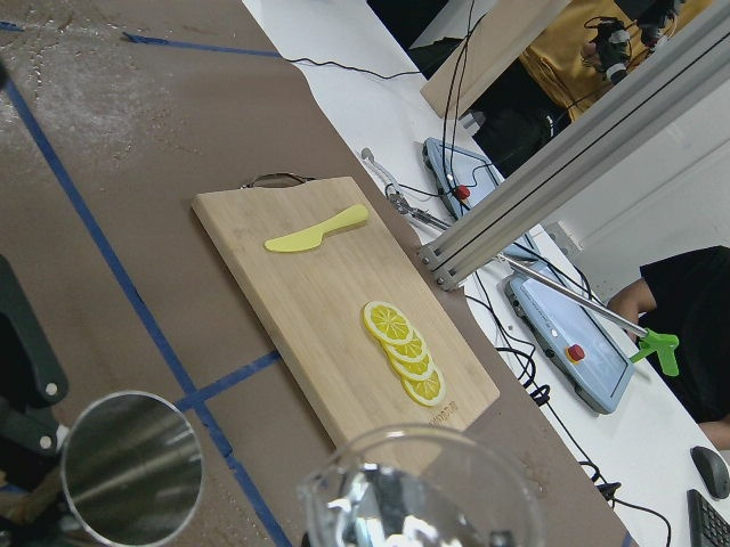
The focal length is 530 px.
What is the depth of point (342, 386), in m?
0.478
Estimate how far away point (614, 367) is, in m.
1.047
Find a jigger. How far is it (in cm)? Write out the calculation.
Position in the image: (132, 463)
Opposite edges: (61, 468), (202, 468)
Span in the image = 202 − 61 = 141 px
Physical span ≈ 4.6 cm
Distance from the camera = focal length × physical span / span in the image = 530 × 4.6 / 141 = 17.3 cm
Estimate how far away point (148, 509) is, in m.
0.186
